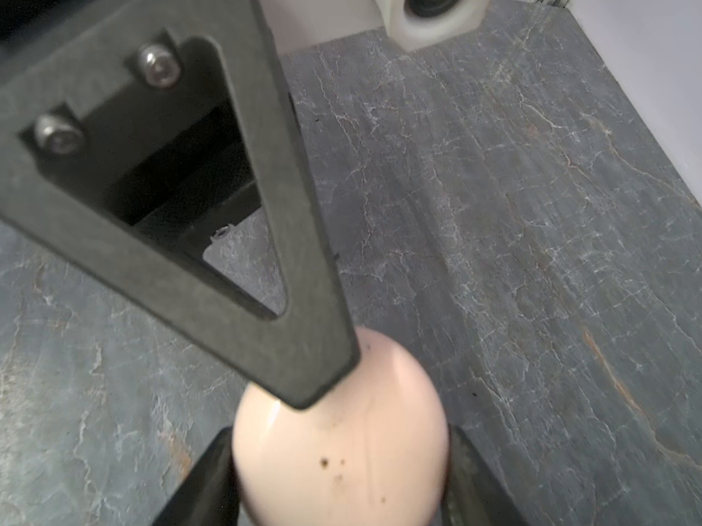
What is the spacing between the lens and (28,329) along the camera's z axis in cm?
19.2

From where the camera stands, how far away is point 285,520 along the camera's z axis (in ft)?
0.264

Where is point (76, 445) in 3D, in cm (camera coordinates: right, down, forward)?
(-13.0, 8.0, 17.8)

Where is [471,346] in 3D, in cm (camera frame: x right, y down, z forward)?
(7.7, 4.9, 25.1)

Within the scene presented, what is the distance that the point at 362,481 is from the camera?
0.265ft

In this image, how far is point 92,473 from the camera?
0.575 feet

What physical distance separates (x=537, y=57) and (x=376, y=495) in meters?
0.489

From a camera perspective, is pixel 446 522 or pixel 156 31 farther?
pixel 446 522

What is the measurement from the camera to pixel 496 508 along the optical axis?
7.4 cm

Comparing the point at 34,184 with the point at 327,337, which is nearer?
the point at 34,184

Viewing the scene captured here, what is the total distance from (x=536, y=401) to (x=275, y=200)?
23.7cm

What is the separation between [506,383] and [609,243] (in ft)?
0.539

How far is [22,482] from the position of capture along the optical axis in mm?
168

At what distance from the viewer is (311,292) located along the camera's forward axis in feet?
0.237

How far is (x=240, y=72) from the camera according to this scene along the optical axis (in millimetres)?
62

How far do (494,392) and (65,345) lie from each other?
0.245m

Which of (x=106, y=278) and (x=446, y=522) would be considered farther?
(x=446, y=522)
